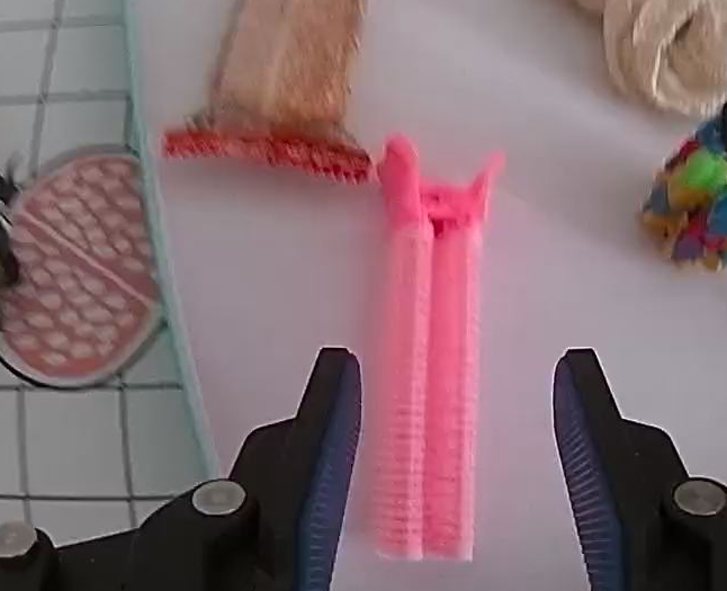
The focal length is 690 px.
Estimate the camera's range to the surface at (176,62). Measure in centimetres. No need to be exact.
approximately 20 centimetres
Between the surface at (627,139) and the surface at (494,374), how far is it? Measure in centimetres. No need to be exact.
approximately 10 centimetres
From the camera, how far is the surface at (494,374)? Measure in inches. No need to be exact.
approximately 7 inches
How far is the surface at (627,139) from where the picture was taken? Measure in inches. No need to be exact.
approximately 9 inches
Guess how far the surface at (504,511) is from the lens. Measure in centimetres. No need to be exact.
approximately 18 centimetres
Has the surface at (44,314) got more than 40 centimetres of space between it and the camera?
no
